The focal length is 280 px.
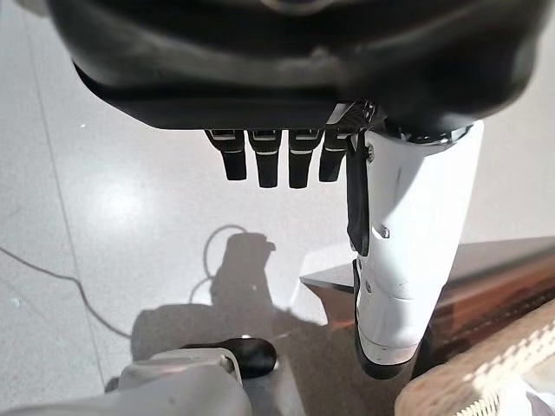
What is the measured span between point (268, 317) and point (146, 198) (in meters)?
0.353

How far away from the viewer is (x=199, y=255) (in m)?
0.573

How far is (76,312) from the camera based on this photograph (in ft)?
1.659

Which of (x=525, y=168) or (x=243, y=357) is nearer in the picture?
(x=243, y=357)

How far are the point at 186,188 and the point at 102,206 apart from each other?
16.5 cm

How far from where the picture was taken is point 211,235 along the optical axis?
591 mm

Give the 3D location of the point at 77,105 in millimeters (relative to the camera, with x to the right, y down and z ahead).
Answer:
(-468, -221, 638)

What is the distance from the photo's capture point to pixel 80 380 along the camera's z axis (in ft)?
1.554

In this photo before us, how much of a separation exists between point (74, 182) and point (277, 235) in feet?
1.428

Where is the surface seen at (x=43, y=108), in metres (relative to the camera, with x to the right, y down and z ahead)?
(-0.532, -0.208, 0.622)

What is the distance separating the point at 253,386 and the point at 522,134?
989 mm

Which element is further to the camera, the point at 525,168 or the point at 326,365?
the point at 525,168

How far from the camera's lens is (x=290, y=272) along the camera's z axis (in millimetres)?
591

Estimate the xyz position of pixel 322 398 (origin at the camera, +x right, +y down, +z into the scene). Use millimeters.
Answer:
(71, 366, 527)

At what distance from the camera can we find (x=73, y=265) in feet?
1.738

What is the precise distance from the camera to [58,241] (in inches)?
21.28

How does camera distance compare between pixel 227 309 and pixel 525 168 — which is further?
pixel 525 168

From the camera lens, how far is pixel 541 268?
1.141ft

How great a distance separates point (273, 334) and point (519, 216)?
2.298 ft

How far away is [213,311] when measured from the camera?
540 millimetres

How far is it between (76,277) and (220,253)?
10.34 inches
